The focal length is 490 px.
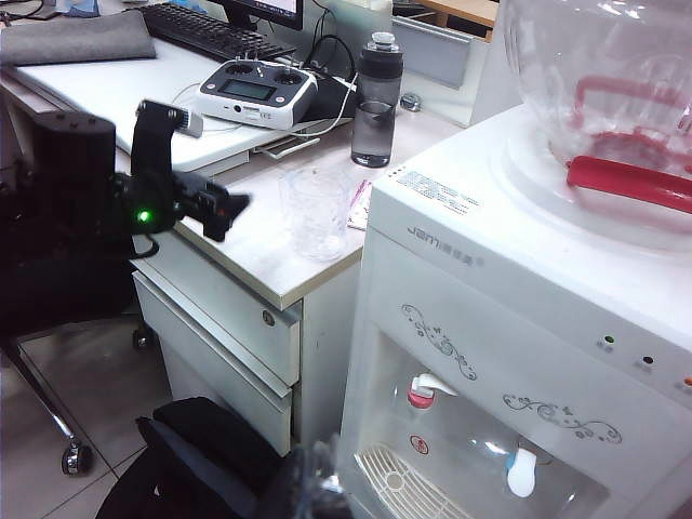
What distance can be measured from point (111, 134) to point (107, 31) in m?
0.767

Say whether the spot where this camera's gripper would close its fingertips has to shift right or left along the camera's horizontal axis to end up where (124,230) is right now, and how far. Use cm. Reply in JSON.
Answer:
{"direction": "left", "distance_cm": 21.0}

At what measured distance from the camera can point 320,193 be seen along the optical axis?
76.9 cm

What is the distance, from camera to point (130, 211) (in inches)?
18.51

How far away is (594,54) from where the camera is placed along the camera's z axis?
0.297 meters

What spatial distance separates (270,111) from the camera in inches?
30.33

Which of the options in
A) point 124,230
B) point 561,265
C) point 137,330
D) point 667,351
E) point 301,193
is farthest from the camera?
point 137,330

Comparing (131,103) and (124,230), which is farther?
(131,103)

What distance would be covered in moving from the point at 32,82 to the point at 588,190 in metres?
0.993

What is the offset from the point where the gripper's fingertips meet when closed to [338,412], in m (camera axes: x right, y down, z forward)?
(-0.015, 0.239, 0.785)

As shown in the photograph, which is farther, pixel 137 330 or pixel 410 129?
pixel 137 330

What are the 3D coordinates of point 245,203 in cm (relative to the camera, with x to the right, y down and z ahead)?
(-12.2, -6.2, 56.2)

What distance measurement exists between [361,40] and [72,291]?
811 mm

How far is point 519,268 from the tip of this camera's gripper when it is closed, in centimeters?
27.7

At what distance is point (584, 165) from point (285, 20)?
2.612 feet

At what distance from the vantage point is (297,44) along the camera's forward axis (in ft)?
3.717

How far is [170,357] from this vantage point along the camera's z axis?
3.485 ft

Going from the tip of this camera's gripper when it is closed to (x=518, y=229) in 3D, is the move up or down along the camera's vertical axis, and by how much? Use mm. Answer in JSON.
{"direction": "up", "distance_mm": 58}

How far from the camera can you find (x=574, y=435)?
36.6 cm

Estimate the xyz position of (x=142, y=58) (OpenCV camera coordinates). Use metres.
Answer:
(-0.435, -0.412, 1.023)

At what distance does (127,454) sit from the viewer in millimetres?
1192

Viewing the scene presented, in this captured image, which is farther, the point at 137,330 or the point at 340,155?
the point at 137,330

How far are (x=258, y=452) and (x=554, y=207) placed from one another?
65.7 centimetres

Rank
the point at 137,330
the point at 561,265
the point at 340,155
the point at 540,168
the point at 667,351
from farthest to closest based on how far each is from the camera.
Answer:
the point at 137,330, the point at 340,155, the point at 540,168, the point at 561,265, the point at 667,351

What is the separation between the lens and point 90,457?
3.796 ft

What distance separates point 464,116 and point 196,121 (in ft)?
2.142

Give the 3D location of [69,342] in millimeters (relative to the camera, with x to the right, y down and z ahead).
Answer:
(-826, 246, 1445)
